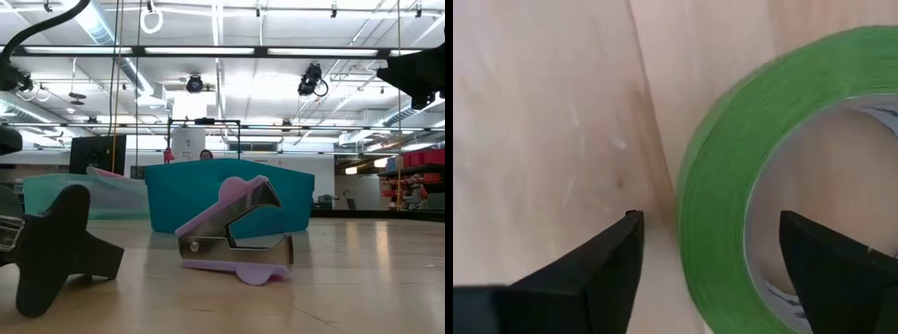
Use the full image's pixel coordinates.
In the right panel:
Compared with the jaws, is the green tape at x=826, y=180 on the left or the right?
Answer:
right
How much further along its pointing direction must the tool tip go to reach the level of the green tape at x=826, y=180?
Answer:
15mm
